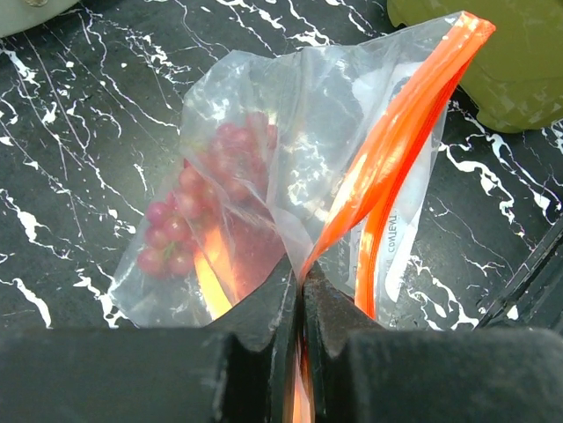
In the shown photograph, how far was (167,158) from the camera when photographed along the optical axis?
35.6 centimetres

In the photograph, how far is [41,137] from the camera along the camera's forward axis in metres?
0.352

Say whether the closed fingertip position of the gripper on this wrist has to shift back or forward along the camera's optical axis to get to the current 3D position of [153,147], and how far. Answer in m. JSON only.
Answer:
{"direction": "forward", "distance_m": 0.208}

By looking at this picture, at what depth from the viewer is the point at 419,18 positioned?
367mm

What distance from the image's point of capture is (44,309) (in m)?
0.318

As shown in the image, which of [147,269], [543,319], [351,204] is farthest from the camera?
[543,319]

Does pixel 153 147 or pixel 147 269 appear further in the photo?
pixel 153 147

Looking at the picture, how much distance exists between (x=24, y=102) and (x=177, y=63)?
14.1 cm

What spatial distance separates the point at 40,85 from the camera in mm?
363

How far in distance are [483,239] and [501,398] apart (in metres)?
0.378

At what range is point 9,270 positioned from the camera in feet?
1.059

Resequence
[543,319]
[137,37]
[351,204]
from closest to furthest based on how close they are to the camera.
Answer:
[351,204]
[543,319]
[137,37]

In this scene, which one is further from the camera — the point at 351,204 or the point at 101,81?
the point at 101,81

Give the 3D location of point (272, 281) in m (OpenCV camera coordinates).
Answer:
(-0.002, 0.021, 0.112)

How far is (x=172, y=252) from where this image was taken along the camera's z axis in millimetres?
313

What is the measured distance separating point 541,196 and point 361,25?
0.262 m

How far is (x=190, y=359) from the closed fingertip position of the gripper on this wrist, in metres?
0.113

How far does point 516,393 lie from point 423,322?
339 millimetres

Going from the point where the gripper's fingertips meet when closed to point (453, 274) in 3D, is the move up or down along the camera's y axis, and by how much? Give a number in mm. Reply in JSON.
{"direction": "down", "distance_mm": 40}

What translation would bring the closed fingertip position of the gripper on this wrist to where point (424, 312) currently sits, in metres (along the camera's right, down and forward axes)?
(0.124, 0.072, 0.191)

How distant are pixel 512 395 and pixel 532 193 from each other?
16.69 inches

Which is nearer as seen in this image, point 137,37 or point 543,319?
point 543,319

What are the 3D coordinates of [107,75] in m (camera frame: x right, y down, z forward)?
(-0.164, -0.129, 0.370)

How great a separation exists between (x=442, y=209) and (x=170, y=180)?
258mm

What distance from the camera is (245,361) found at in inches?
1.91

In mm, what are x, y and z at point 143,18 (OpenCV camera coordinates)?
(-137, -193, 388)

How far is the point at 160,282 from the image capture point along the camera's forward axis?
1.044 feet
